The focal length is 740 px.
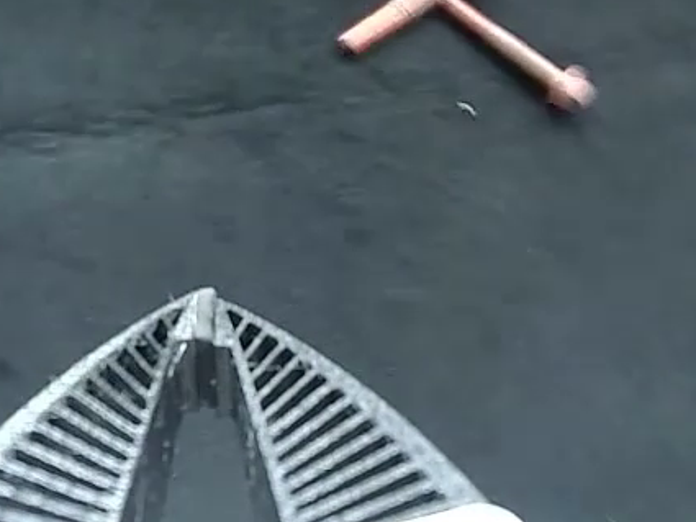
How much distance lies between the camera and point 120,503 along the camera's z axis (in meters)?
0.084

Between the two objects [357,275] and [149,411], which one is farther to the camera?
[357,275]

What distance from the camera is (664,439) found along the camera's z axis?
30.1 centimetres

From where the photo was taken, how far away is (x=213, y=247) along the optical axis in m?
0.284

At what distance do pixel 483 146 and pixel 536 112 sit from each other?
28mm

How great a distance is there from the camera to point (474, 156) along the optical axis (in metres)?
0.310

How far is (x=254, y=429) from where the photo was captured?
99 millimetres

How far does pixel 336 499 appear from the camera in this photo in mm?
89

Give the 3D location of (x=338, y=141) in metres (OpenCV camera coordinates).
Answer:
(-0.004, -0.049, 0.301)

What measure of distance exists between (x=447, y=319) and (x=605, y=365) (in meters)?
0.063

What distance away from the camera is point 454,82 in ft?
1.033

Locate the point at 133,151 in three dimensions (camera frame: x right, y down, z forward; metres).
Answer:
(-0.085, -0.043, 0.285)

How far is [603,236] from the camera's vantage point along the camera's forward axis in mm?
314

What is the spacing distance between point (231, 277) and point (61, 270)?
0.064 meters

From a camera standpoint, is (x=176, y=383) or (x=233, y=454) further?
(x=233, y=454)

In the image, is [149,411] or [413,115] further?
[413,115]

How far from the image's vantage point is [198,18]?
0.301 m

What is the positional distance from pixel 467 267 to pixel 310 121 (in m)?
0.086

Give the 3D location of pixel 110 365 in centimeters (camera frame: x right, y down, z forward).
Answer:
(-3.4, 1.5, 10.4)

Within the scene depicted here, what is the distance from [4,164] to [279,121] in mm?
109

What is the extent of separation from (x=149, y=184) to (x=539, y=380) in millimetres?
168
